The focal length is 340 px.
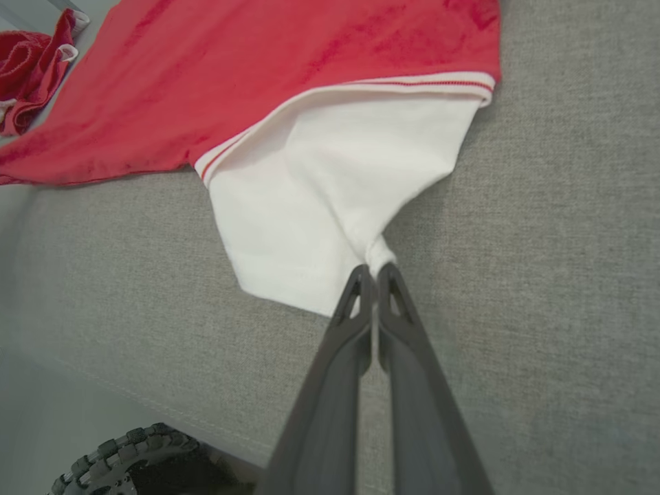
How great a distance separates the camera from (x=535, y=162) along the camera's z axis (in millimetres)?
121

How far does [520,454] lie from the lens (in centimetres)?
10.7

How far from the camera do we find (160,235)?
219mm

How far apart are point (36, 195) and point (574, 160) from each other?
44.0 centimetres

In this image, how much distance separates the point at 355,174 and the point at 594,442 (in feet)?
0.410

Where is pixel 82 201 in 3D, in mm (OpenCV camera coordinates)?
(-197, -37, 283)

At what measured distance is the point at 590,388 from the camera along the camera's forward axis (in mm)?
100

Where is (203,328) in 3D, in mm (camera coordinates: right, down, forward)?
(-68, 44, 189)

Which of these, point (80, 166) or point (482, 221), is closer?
point (482, 221)

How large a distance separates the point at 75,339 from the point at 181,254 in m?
0.125

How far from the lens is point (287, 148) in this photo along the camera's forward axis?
0.527 feet

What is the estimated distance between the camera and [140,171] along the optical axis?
0.238 m

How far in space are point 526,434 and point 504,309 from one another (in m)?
0.042

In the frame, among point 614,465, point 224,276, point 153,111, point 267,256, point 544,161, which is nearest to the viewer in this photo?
point 614,465

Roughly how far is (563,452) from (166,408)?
196 millimetres

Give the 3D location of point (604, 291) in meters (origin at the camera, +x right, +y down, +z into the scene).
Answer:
(0.090, 0.015, 0.102)

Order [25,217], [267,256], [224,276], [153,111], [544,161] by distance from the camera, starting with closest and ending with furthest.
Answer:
[544,161], [267,256], [224,276], [153,111], [25,217]

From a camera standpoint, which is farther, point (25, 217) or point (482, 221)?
point (25, 217)

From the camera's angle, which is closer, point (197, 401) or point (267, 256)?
point (267, 256)

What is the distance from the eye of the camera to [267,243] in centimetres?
15.7

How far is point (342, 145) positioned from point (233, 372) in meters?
0.124

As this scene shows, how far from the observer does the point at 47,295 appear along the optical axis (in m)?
0.287

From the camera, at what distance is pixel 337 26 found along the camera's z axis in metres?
0.181
